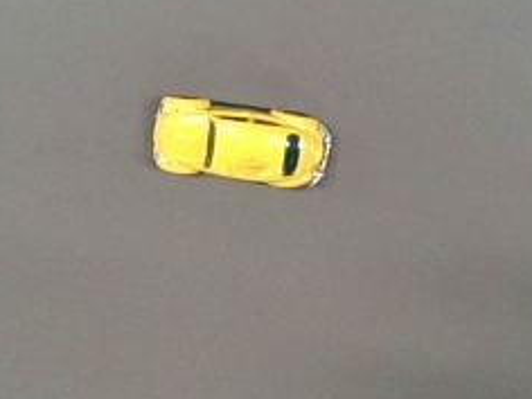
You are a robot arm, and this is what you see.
Longest side of the yellow car @ 264,145 — how long?
=> Approximately 10.7cm
Do you know how wide the yellow car @ 264,145 is?
=> Approximately 4.4cm
